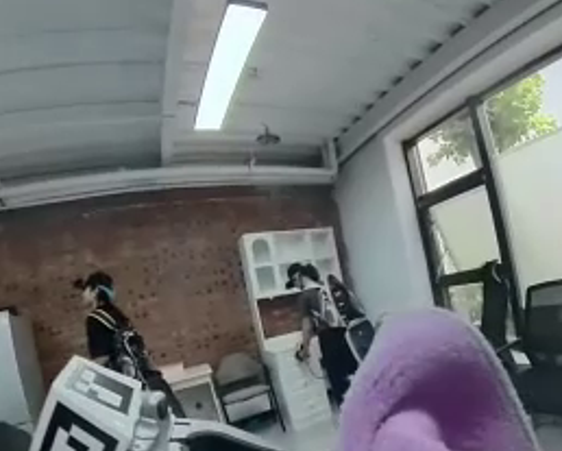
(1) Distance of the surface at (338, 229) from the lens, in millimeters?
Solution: 4168
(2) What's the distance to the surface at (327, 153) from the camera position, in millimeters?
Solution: 4000
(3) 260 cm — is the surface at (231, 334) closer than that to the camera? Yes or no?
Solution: no
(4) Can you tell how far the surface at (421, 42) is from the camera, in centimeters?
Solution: 234.8
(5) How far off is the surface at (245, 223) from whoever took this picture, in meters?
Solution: 3.869
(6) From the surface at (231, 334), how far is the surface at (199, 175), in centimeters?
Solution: 164.9
